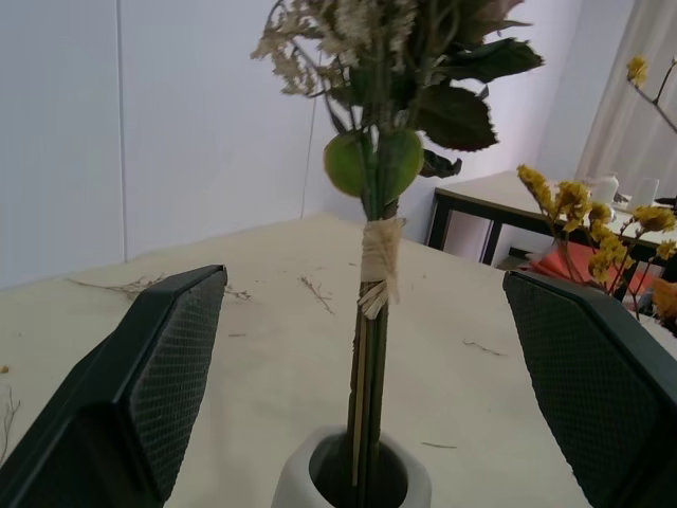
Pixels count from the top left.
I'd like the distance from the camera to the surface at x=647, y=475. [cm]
Looks like 6.1 cm.

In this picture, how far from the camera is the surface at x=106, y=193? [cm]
Estimated at 51.4 cm.

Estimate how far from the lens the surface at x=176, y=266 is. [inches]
Its depth is about 22.5 in.

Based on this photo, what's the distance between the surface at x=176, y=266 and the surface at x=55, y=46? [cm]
They're about 28.2 cm apart.

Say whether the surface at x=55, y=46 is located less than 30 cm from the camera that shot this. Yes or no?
no

